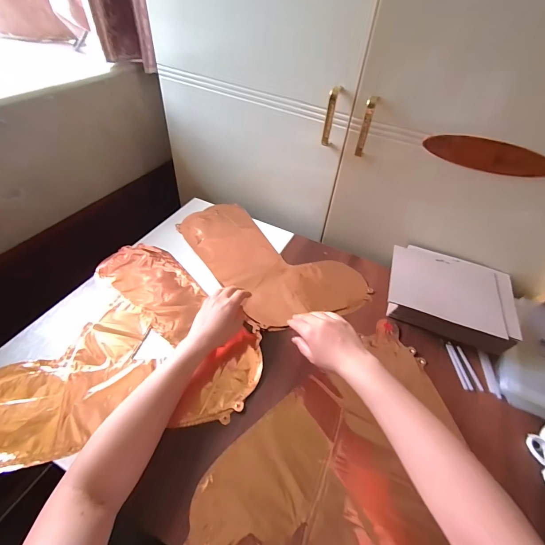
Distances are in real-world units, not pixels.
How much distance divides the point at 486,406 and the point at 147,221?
39.18 inches

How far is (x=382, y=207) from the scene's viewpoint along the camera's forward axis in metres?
0.658

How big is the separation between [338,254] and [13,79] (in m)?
1.347

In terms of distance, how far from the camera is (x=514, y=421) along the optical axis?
459 millimetres

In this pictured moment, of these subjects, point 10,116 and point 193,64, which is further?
point 193,64

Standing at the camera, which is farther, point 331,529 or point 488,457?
point 488,457

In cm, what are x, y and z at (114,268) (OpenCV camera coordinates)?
(-31.3, -0.7, 61.1)

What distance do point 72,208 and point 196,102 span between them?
412 millimetres

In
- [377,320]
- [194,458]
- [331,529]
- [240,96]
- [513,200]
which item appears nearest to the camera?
[331,529]

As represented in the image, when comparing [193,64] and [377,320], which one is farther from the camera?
[193,64]

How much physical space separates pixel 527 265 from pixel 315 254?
1.444ft

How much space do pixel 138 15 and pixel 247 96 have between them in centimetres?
29.9

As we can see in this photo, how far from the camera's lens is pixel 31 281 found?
2.595 ft

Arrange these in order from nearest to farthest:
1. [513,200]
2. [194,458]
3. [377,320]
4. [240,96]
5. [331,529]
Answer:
1. [331,529]
2. [194,458]
3. [377,320]
4. [513,200]
5. [240,96]

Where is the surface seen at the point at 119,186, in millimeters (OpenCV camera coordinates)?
(-438, -246, 883)

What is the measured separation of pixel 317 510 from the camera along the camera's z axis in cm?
36.7

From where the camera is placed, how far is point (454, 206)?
751mm

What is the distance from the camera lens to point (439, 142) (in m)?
0.502

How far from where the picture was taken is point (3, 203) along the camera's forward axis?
63.4 cm

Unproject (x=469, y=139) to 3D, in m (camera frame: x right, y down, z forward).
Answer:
(0.311, -0.209, 0.485)

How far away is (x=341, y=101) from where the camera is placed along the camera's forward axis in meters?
0.538

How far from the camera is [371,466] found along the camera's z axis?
1.455ft

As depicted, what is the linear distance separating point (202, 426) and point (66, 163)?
695 mm
